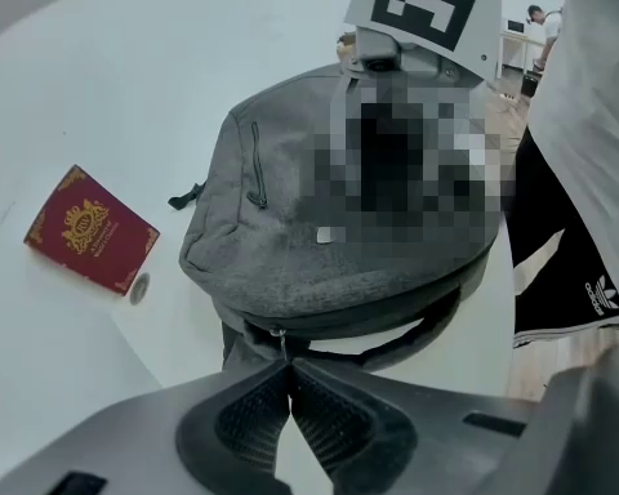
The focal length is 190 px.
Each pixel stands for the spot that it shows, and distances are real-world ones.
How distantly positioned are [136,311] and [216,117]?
1.788 feet

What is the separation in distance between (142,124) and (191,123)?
13.5cm

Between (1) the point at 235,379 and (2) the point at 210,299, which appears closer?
(1) the point at 235,379

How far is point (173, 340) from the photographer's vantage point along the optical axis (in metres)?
0.209

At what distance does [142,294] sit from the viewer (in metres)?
0.277

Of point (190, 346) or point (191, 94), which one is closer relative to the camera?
point (190, 346)

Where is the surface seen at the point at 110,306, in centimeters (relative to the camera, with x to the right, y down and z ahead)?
(-41.9, 11.7, 27.9)

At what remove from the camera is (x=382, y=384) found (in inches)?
2.59

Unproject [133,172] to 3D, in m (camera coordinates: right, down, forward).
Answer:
(-0.373, -0.174, 0.314)

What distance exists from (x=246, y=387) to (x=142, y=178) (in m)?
0.486

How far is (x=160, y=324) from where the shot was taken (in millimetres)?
230

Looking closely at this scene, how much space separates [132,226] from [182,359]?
291mm

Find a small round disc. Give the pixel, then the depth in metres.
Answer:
(139, 289), 0.286 metres

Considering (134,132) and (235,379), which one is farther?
(134,132)

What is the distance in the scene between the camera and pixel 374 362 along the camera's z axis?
0.141m

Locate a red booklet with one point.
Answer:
(92, 230)

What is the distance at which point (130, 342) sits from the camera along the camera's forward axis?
22.9 cm

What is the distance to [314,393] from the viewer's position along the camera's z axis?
0.261 feet

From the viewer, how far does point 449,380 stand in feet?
0.376
